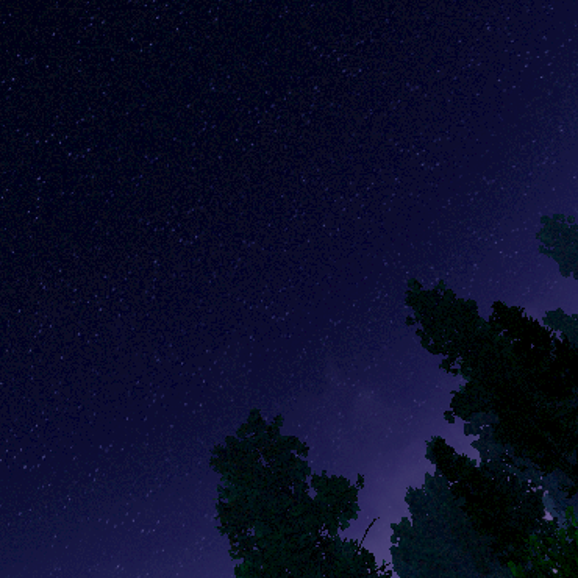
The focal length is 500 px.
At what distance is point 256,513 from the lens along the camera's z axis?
256 ft

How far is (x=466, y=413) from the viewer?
67.6m

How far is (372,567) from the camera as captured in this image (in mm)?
67380

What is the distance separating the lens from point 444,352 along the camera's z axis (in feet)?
205

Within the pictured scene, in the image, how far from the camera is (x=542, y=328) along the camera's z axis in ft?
119

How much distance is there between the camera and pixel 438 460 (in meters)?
48.0
